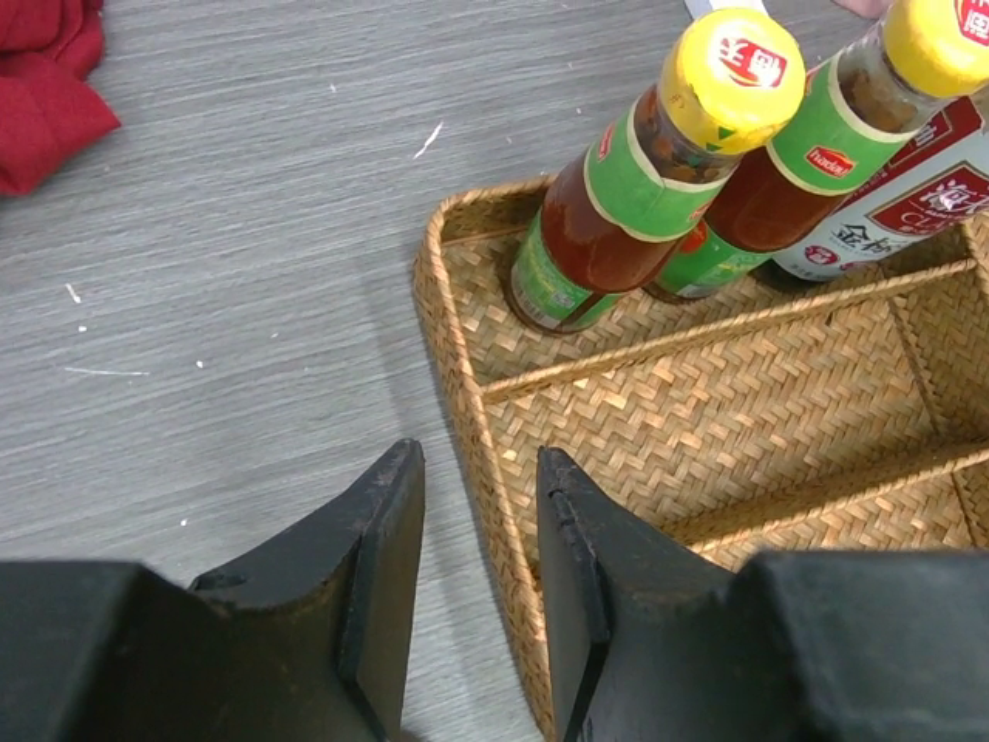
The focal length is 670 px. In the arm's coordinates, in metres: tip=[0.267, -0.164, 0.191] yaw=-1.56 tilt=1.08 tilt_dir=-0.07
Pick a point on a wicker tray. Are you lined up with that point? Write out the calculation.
Wicker tray: at (832, 418)
Going straight down, the gripper lands at: (427, 486)
Error right in the picture ~ 0.212 m
Error up in the picture ~ 0.036 m
Picture right, in the arm's axes = (cos(yaw), sin(yaw)) = (cos(-1.56), sin(-1.56)) = (0.011, -1.000)
Picture up, in the arm's axes = (-sin(yaw), cos(yaw)) = (1.000, 0.011)
Move = error right * picture right + error up * picture up = 0.212 * (0.011, -1.000) + 0.036 * (1.000, 0.011) = (0.038, -0.212) m
Goal = tip + move = (0.267, -0.164) + (0.038, -0.212) = (0.305, -0.376) m
Length of the move = sqrt(0.038**2 + (-0.212)**2) = 0.215 m
Lined up (within 0.02 m)? 0.215 >= 0.02, so no
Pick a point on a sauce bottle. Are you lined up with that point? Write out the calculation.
Sauce bottle: at (626, 200)
Going straight down, the gripper lands at: (427, 486)
Error right in the picture ~ 0.049 m
Error up in the picture ~ 0.078 m
Picture right, in the arm's axes = (cos(yaw), sin(yaw)) = (cos(-1.56), sin(-1.56)) = (0.011, -1.000)
Picture up, in the arm's axes = (-sin(yaw), cos(yaw)) = (1.000, 0.011)
Move = error right * picture right + error up * picture up = 0.049 * (0.011, -1.000) + 0.078 * (1.000, 0.011) = (0.079, -0.048) m
Goal = tip + move = (0.267, -0.164) + (0.079, -0.048) = (0.346, -0.212) m
Length of the move = sqrt(0.079**2 + (-0.048)**2) = 0.092 m
Lined up (within 0.02 m)? 0.092 >= 0.02, so no
